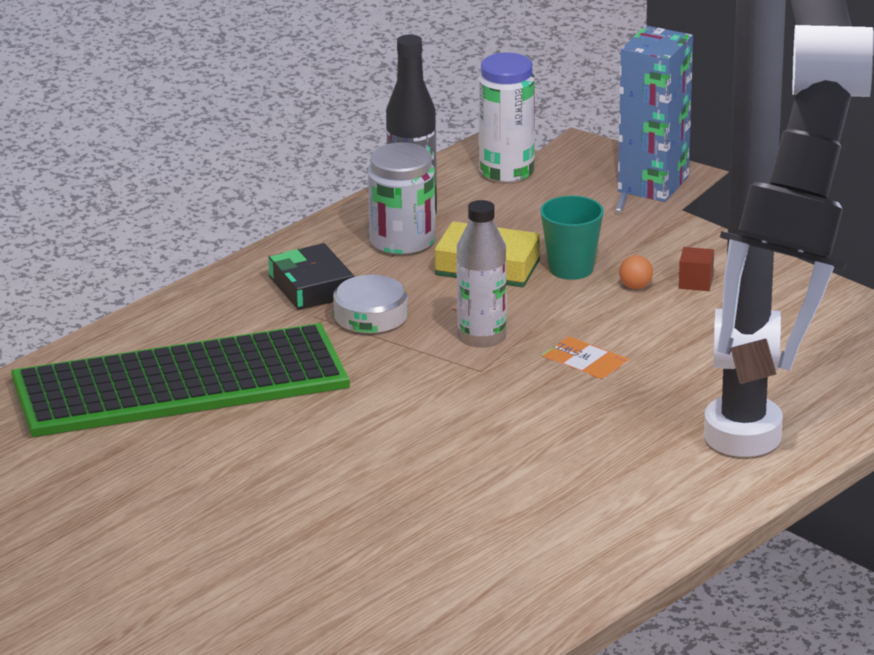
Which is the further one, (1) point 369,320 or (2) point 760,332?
(1) point 369,320

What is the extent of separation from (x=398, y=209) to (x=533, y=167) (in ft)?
0.886

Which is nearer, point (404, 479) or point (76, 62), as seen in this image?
point (404, 479)

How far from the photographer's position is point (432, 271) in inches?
152.27

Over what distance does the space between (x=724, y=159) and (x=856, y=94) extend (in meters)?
1.428

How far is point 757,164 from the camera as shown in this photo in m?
3.350

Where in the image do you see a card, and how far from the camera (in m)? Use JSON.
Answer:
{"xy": [585, 357], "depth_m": 3.694}

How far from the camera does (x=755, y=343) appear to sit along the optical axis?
2.950 meters

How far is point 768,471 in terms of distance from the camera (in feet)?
11.443

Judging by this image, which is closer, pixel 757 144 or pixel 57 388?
pixel 757 144

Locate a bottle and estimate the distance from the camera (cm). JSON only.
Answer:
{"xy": [481, 279], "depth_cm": 366.9}

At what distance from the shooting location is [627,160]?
157.74 inches

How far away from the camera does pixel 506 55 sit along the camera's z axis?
4025 millimetres

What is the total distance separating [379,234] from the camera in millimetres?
3893

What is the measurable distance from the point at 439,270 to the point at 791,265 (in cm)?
41.7

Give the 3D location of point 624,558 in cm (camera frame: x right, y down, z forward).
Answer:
(19.2, 23.7, 334.9)

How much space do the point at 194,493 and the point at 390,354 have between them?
0.348 m

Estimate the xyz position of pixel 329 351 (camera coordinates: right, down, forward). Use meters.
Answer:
(-0.121, 0.027, 3.686)

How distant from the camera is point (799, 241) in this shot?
293.6cm
